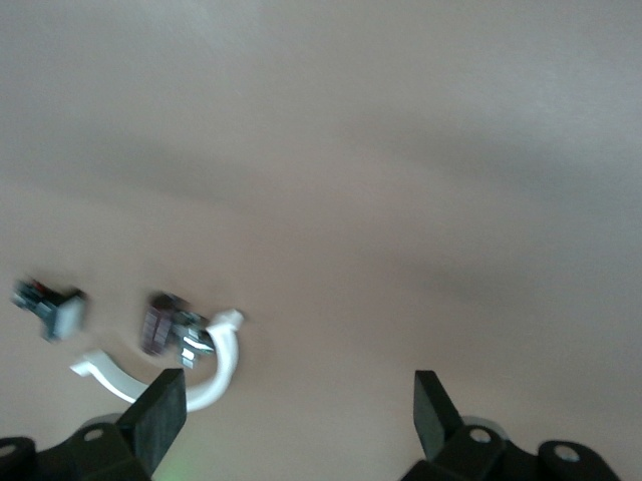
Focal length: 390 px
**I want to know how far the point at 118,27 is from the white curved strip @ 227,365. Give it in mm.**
316 mm

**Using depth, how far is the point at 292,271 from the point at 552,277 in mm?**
243 mm

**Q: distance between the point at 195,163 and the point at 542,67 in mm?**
287 mm

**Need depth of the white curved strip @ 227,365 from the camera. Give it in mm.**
402 mm

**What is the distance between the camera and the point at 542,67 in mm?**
289 mm

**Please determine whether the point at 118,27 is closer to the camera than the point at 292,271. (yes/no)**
Yes

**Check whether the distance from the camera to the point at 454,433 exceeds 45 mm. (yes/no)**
Yes

